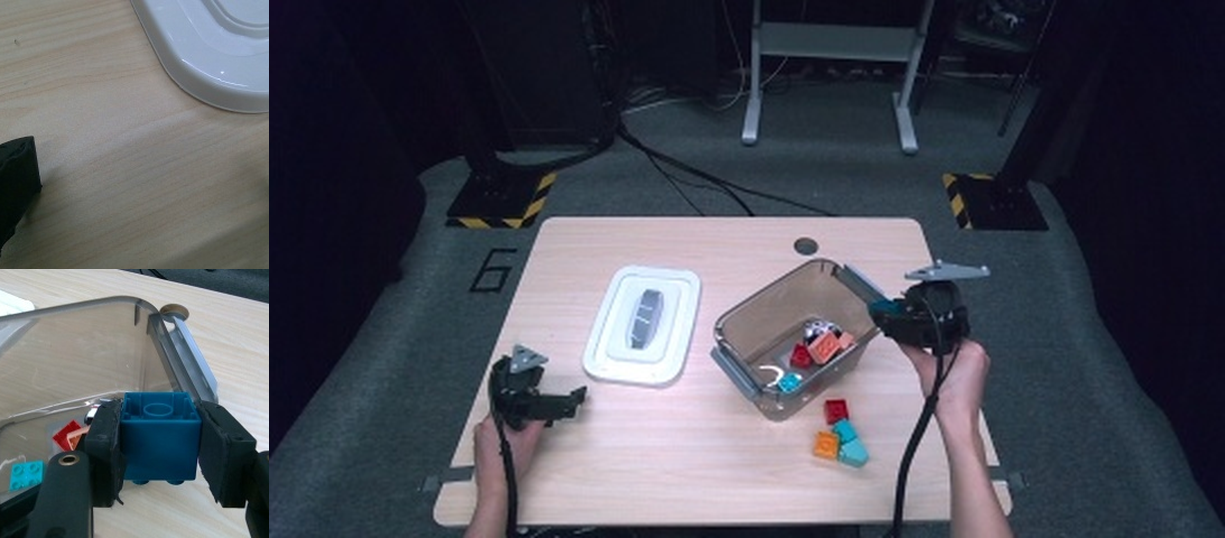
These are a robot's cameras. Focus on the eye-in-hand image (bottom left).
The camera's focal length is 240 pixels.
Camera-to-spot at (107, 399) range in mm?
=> 323 millimetres
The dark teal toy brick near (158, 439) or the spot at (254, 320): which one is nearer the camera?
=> The dark teal toy brick near (158, 439)
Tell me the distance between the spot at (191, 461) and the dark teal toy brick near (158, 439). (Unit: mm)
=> 15 millimetres
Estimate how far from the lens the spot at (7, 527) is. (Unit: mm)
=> 59 millimetres
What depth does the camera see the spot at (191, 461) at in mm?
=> 91 millimetres
